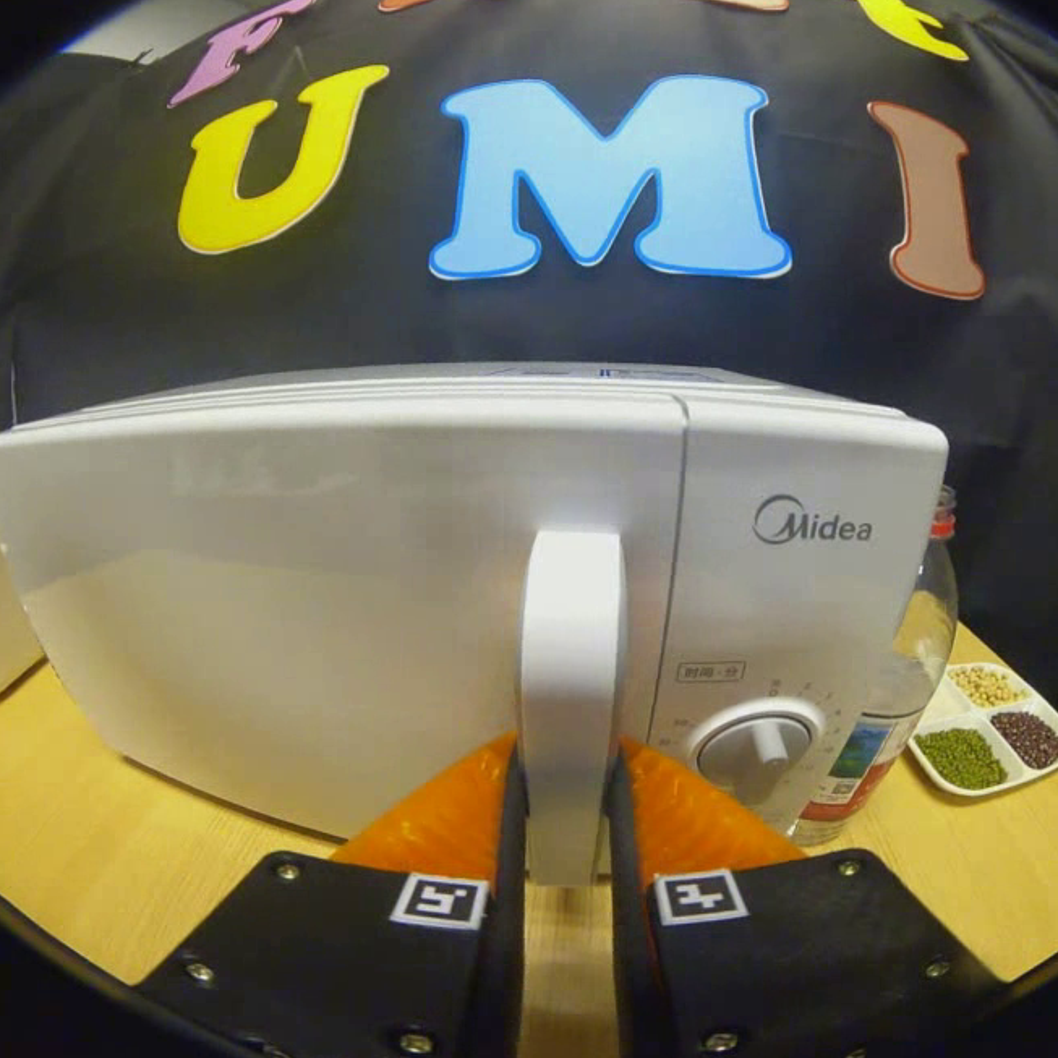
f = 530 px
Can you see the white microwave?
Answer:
yes
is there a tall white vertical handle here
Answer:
yes
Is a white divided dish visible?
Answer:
yes
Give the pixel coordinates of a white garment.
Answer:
I can't answer that: there isn't a white garment in the photo.
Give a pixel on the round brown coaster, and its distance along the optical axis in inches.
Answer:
I don't see a round brown coaster.
